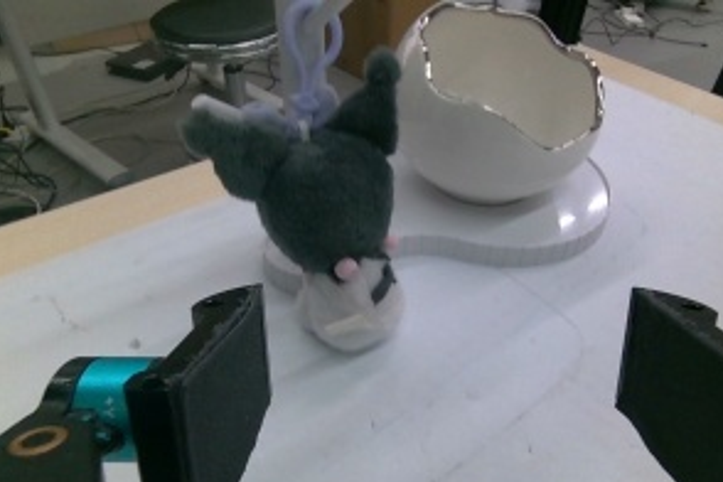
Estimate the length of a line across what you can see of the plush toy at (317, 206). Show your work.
Real span ≈ 10.5 cm
Endpoints: (297, 125), (354, 349)
Span in pixels = √((354 − 297)² + (349 − 125)²) = 231 px
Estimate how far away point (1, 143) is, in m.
1.537
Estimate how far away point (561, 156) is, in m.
0.300
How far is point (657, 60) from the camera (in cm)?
238.9
